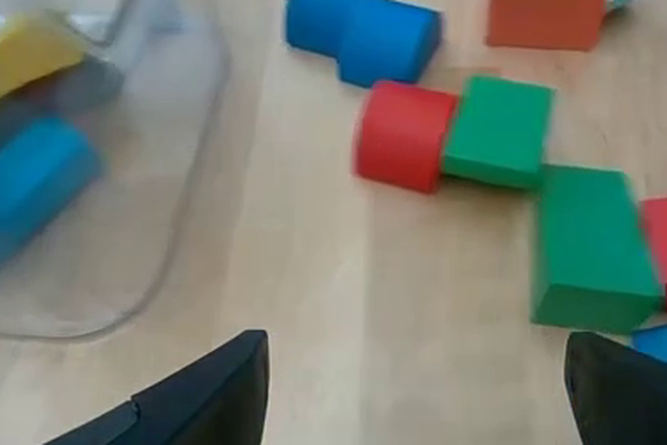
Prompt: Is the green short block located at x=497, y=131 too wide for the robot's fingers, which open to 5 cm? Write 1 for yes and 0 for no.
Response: 0

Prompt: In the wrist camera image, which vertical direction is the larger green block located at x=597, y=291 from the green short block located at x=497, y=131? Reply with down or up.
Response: down

